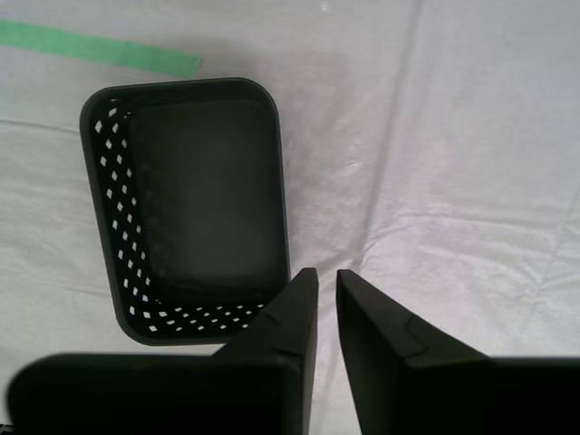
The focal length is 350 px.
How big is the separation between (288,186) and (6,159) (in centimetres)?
24.6

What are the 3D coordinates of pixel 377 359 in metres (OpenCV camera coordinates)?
(0.016, 0.027, 0.068)

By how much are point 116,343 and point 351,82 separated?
0.32m

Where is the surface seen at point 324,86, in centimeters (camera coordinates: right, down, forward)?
(2.3, -10.7, 28.0)

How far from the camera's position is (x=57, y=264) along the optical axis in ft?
1.06

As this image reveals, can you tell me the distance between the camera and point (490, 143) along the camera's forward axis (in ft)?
0.94

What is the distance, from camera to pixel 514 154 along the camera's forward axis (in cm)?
29.0

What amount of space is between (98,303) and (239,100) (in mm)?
232

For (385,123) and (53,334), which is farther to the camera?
(53,334)

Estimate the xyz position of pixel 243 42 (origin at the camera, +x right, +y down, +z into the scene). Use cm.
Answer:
(-4.1, -14.0, 27.4)

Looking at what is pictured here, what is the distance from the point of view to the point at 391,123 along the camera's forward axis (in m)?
0.28

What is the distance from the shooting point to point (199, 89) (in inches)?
9.52

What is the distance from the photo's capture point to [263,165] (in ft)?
0.97

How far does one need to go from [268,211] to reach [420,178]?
132mm

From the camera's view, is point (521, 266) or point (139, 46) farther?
point (521, 266)

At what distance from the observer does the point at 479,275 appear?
316mm

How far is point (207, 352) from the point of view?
1.098 ft

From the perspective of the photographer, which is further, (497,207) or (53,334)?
(53,334)

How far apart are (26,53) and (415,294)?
38.8cm

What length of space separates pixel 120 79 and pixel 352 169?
204 millimetres

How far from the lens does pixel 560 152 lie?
289 millimetres
